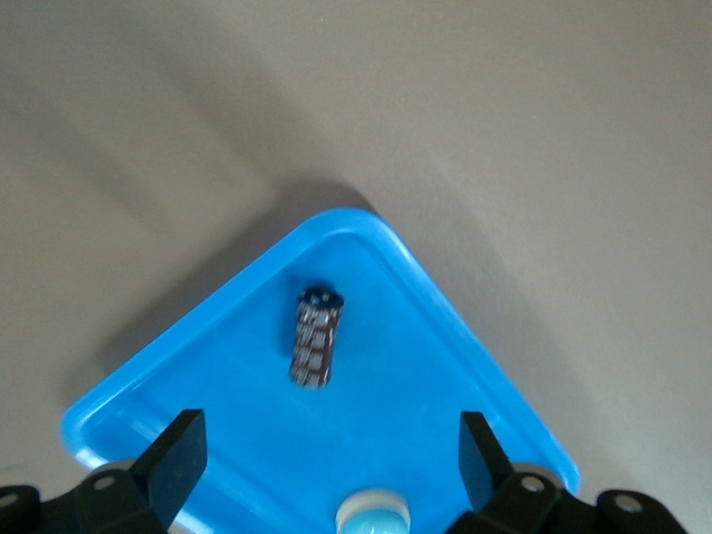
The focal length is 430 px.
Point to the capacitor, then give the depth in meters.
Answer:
[315, 338], 0.268 meters

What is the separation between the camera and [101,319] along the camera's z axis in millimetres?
279

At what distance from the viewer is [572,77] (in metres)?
0.246

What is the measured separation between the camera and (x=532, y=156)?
263mm

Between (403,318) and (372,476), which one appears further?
(372,476)

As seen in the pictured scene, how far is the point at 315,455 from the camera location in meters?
0.346

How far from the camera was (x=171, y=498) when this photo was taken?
12.4 cm

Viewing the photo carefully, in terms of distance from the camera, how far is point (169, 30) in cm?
21.7

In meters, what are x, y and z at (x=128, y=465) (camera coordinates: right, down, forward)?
(-0.065, 0.055, 0.120)

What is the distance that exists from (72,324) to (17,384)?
0.065 meters

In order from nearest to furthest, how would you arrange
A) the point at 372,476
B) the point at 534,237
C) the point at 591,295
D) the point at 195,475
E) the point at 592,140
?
the point at 195,475
the point at 592,140
the point at 534,237
the point at 591,295
the point at 372,476

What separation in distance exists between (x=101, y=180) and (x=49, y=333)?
113 mm

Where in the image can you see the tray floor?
[422,366]

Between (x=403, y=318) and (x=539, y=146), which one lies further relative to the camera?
(x=403, y=318)

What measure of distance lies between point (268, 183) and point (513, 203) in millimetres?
153

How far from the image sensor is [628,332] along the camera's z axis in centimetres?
32.7

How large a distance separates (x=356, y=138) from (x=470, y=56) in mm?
76

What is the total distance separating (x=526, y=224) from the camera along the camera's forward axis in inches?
11.09

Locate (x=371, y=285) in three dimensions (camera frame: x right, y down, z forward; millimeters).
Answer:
(8, 9, 287)
